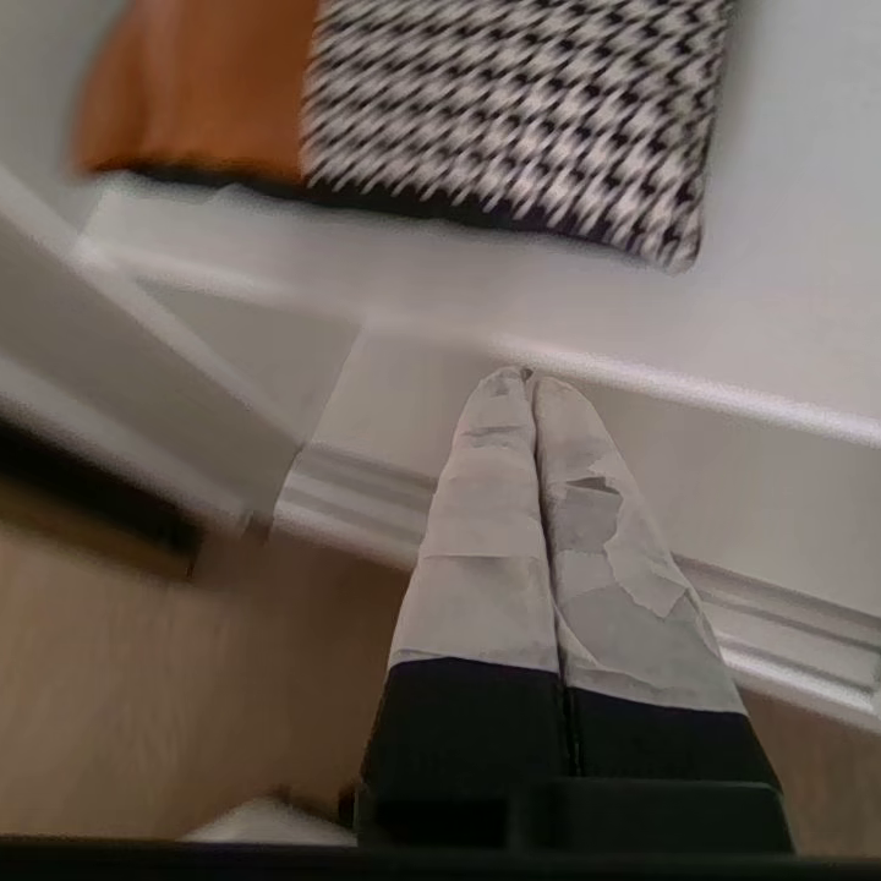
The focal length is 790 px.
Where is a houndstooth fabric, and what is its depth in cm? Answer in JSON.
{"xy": [512, 108], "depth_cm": 42.4}
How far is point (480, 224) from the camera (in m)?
0.473
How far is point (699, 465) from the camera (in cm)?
85.2
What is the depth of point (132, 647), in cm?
112.1
